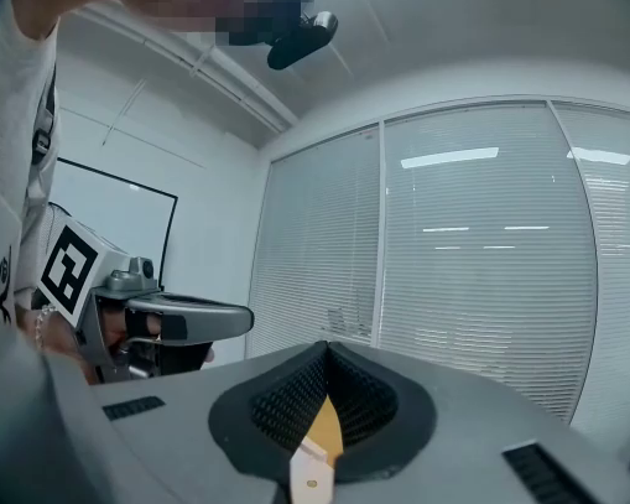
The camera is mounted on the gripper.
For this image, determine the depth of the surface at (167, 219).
About 1.222 m.

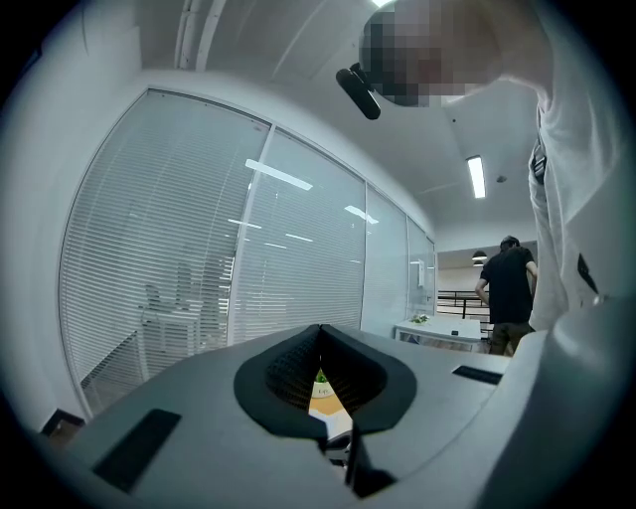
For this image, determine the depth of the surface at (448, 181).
About 2.515 m.

